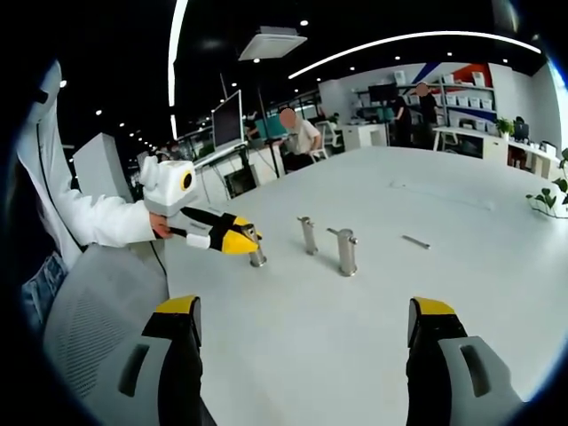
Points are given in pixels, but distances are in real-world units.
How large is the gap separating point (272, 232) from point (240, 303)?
18.1cm

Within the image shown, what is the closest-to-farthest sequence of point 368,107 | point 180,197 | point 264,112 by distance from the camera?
point 180,197, point 264,112, point 368,107

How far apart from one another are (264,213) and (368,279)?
1.059 ft

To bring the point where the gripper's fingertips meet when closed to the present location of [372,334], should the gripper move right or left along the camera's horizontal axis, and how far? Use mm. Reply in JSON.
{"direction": "right", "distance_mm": 76}

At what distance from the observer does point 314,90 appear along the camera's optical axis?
4.932 metres

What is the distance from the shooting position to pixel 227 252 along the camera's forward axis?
23.5 centimetres

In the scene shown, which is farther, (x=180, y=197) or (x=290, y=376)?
(x=180, y=197)

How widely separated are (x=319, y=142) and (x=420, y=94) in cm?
379.8

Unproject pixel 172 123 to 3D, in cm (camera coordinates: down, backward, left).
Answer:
(-261.0, -399.3, 340.3)

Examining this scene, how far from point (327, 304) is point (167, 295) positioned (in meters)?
0.301

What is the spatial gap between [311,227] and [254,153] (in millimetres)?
2042

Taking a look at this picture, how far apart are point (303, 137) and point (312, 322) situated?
2.330 m

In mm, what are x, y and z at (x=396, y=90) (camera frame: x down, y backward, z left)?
(-2640, -2874, -2119)

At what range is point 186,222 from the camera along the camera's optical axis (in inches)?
8.84

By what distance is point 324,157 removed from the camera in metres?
2.573

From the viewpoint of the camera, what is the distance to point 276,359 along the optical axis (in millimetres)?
153

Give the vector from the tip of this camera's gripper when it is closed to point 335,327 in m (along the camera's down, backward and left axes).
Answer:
(0.056, -0.051, -0.040)

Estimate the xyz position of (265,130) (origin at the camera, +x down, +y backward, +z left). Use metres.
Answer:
(-0.914, -1.841, 0.305)

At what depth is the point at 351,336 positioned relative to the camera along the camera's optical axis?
0.527 feet

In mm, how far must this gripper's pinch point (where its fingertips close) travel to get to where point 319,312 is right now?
91

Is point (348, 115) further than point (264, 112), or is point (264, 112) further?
point (348, 115)

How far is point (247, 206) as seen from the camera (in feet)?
1.835

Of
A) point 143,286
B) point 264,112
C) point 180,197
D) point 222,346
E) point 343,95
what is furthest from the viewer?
point 343,95

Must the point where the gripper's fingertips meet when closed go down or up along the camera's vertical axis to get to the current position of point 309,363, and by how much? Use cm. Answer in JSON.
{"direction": "down", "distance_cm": 8.0}

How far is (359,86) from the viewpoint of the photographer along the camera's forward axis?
14.490ft

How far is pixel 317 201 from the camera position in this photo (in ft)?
1.569

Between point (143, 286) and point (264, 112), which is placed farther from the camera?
point (264, 112)
